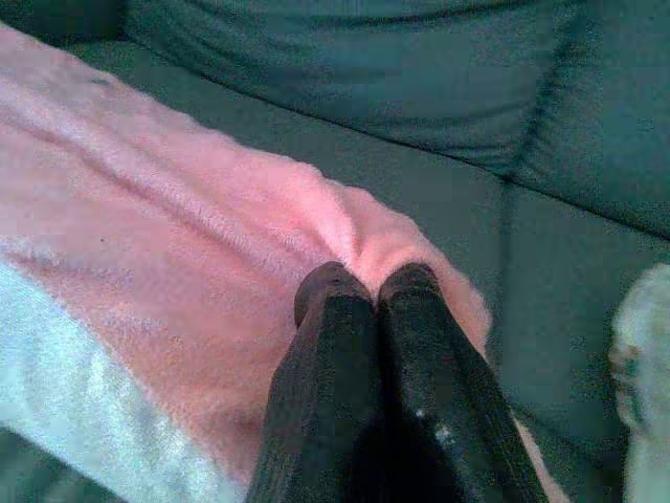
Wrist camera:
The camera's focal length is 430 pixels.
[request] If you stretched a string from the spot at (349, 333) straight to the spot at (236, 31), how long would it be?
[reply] 44.4 cm
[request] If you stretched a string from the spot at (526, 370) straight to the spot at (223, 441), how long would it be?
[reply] 23.0 cm
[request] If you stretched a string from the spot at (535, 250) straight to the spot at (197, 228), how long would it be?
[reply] 30.4 cm
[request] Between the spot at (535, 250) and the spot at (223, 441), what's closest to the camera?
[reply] the spot at (223, 441)
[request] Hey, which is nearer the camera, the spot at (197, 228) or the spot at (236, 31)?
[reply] the spot at (197, 228)
